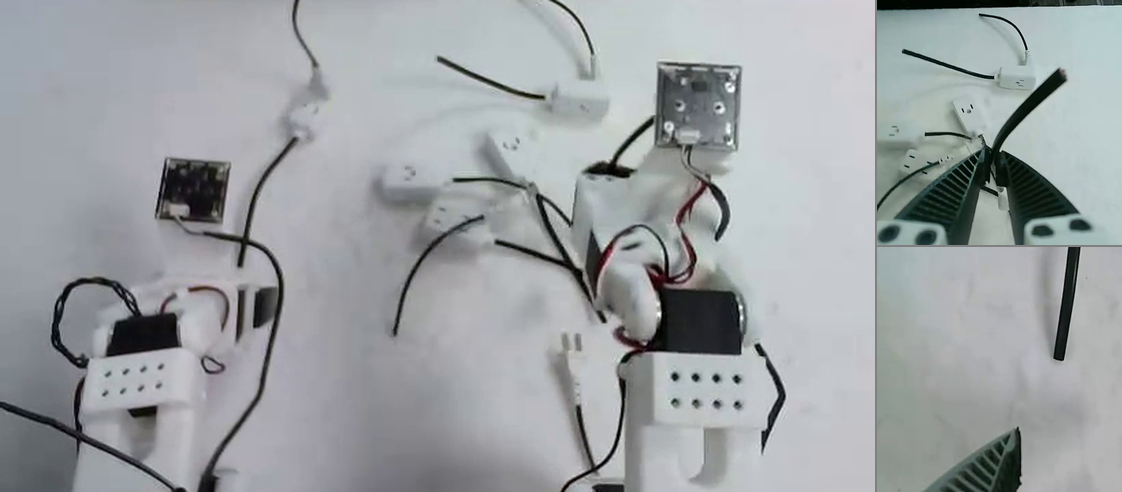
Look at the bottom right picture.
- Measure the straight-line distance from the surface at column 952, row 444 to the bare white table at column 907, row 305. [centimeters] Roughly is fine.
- 7 centimetres.
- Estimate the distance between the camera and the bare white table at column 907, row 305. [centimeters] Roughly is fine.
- 18 centimetres.
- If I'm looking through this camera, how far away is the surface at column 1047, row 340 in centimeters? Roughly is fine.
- 16 centimetres.
